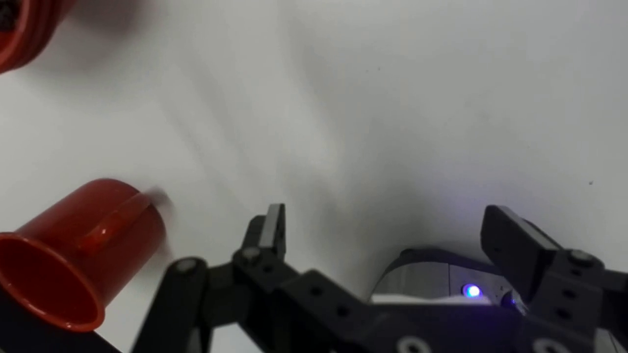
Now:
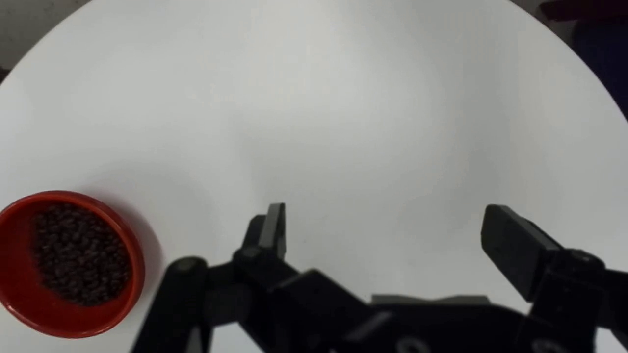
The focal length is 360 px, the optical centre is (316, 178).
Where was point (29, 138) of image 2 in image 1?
out of view
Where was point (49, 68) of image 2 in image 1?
out of view
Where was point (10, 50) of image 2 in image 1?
out of view
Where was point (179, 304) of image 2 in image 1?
on the gripper
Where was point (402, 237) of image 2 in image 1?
out of view
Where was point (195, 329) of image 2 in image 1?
on the gripper
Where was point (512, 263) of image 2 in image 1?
on the gripper
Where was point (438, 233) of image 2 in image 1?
out of view
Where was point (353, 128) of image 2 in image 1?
out of view
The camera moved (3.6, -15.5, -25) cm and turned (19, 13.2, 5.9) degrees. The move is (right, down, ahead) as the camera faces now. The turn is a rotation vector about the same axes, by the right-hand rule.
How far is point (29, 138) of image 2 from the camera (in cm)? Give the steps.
In image 1: out of view, so can't triangulate
Depth ≈ 42.2 cm
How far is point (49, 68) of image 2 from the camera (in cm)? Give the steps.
In image 1: out of view, so can't triangulate
Depth ≈ 40.5 cm
